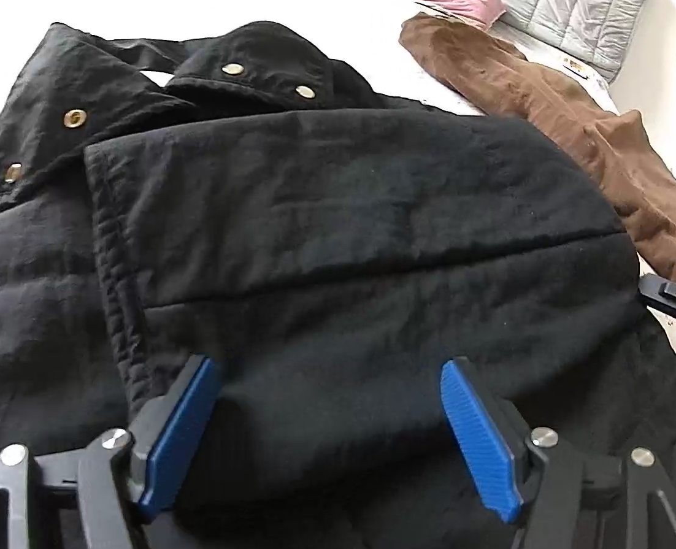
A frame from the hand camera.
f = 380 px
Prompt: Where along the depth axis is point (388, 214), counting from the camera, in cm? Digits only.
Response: 15.9

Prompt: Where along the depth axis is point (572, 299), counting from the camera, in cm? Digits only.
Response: 16.6

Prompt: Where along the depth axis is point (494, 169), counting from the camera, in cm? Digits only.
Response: 19.2

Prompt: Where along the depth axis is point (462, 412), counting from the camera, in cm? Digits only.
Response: 9.4

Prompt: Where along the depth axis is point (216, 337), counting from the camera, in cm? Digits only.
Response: 12.3

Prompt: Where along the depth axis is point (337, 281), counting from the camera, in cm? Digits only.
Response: 14.1

